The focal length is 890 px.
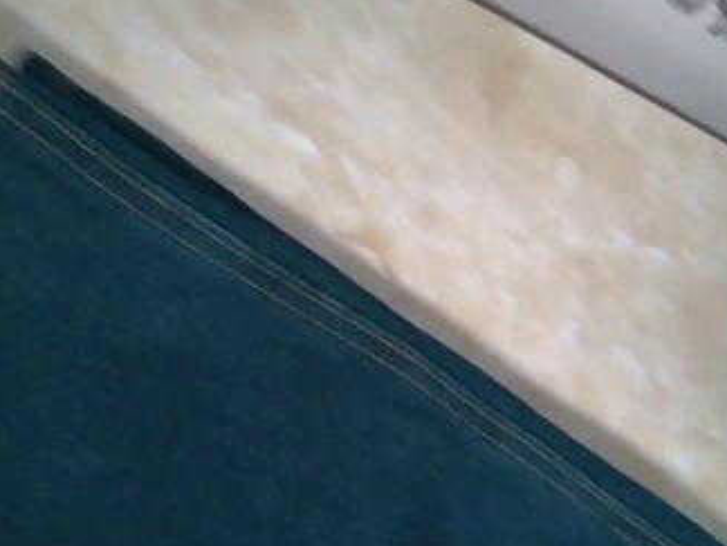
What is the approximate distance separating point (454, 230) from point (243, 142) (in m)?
0.086

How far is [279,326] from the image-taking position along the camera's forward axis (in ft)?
0.908

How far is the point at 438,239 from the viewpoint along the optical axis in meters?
0.324

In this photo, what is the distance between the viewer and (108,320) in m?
0.249

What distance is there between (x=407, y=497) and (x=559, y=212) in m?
0.137

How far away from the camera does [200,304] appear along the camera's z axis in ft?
0.868

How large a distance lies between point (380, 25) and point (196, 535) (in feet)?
0.626

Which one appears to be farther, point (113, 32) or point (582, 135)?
point (582, 135)

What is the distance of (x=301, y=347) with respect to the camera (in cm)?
28.0

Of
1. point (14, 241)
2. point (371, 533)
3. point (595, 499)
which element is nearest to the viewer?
point (14, 241)

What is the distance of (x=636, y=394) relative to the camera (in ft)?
1.184

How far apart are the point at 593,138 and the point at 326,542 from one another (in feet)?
0.678

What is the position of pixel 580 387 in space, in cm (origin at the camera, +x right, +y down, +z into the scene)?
(8.6, 4.5, 34.6)

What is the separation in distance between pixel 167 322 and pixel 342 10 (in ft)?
0.443

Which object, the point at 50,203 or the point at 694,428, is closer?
the point at 50,203

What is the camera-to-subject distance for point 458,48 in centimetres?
34.6

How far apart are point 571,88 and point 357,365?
0.164 meters

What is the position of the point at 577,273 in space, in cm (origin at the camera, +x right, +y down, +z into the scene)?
(8.7, 0.0, 35.7)

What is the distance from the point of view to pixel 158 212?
0.860 feet

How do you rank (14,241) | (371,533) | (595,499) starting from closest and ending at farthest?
(14,241), (371,533), (595,499)

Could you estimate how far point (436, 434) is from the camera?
29.8 centimetres

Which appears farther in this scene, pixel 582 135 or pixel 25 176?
pixel 582 135

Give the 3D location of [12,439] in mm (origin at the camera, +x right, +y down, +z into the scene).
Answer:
(-92, 44, 231)
